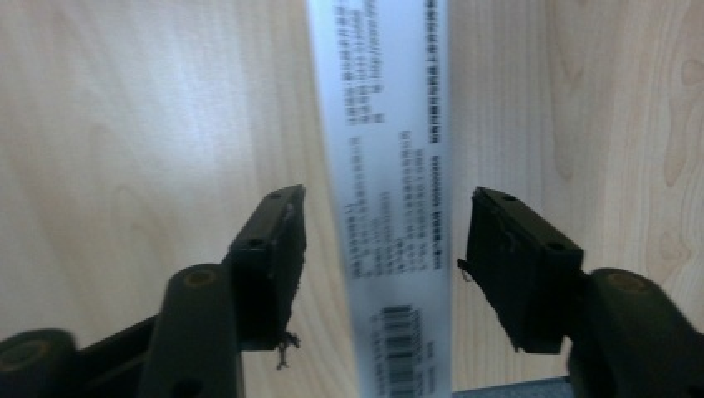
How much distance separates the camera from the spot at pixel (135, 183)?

177 millimetres

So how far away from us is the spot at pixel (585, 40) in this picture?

166 millimetres

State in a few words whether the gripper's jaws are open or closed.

Open, spread apart

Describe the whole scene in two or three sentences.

A long, narrow white object with blurry dark printing and a barcode lies on a light wood-grain surface. The two black jaws of a gripper reach in from the lower left and lower right, one on each side of it. A bit of grey-blue shows beyond the edge of the surface at the bottom right.

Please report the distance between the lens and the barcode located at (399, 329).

101 millimetres

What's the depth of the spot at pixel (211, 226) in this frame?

188 millimetres

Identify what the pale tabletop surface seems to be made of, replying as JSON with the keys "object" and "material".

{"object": "tabletop surface", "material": "wood or wood-effect laminate"}

